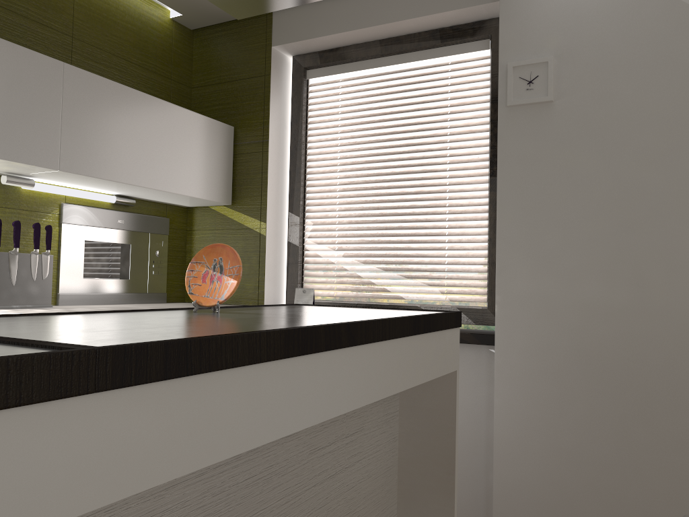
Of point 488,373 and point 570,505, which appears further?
point 488,373

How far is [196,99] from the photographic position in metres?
3.44

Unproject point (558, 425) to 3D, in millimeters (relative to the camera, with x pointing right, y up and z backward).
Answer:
(838, -651, -2332)

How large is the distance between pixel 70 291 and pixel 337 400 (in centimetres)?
195

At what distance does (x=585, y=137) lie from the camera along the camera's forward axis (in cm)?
233

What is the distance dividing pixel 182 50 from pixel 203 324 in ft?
8.70

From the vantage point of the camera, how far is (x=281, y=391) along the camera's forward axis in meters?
1.07

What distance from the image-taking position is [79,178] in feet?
8.25

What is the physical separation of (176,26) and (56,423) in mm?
3134

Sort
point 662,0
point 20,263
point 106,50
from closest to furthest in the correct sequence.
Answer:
1. point 662,0
2. point 20,263
3. point 106,50

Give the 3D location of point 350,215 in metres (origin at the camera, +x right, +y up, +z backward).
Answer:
(0.03, 0.23, -3.16)

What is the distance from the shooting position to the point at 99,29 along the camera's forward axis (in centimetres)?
290

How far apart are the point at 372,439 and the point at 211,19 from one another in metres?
2.53

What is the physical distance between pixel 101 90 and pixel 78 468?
2167mm

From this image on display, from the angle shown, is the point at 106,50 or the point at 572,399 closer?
the point at 572,399

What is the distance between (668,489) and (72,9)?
320 cm

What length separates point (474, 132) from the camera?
2.85 m

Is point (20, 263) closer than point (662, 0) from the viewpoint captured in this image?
No

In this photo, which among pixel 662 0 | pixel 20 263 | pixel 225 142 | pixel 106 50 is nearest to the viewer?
pixel 662 0

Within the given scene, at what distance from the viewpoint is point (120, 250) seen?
3.00m

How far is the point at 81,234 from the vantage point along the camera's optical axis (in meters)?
2.80

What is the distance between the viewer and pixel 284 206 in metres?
3.33

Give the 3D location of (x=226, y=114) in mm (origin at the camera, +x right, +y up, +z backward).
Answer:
(-660, 803, -3336)
